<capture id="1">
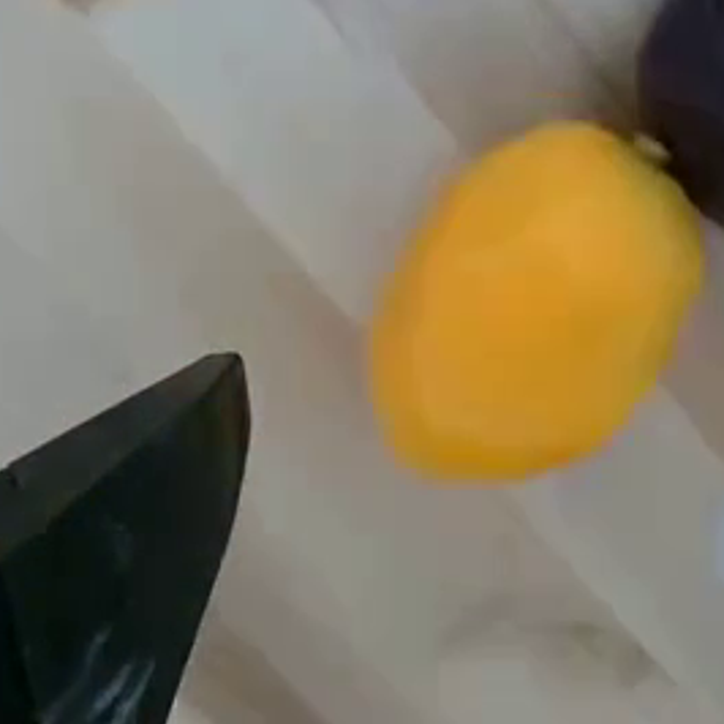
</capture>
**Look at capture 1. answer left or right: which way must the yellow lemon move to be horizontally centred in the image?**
Left.

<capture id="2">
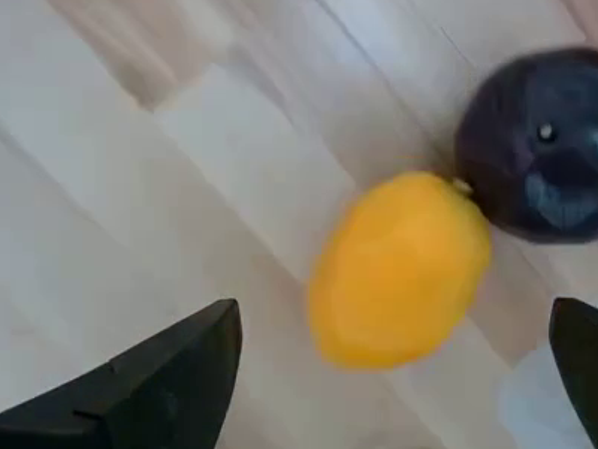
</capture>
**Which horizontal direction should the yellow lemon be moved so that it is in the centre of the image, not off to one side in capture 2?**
Left.

